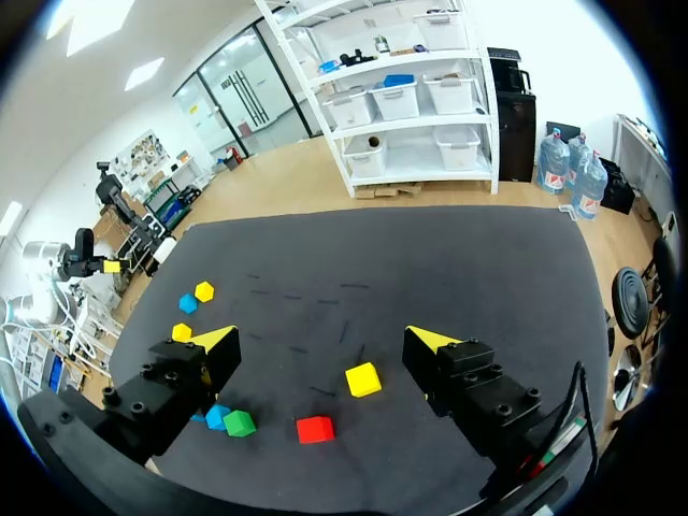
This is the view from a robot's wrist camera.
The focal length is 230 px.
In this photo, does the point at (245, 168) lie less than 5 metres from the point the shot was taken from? yes
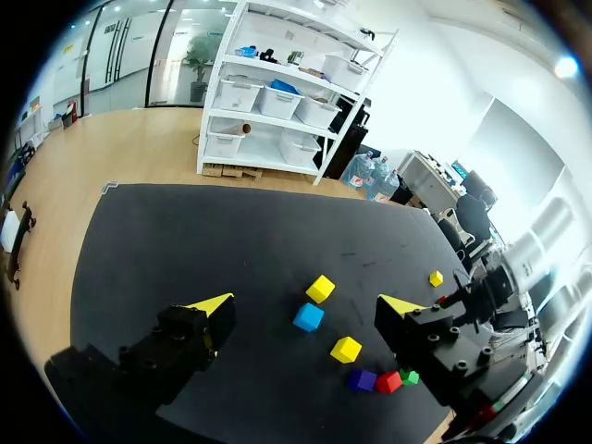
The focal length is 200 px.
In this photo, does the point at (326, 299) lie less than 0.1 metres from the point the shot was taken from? no
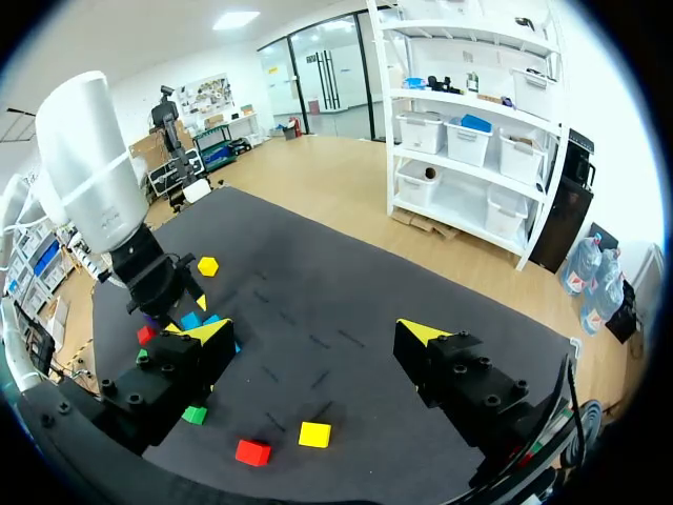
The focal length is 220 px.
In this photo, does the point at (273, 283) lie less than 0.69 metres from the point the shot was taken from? yes
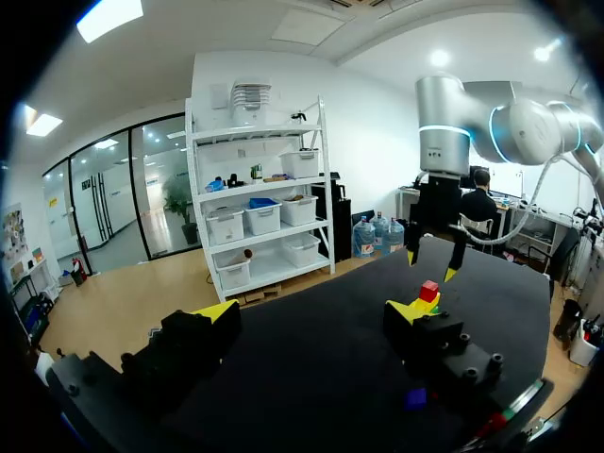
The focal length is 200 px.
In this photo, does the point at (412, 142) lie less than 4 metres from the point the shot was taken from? yes
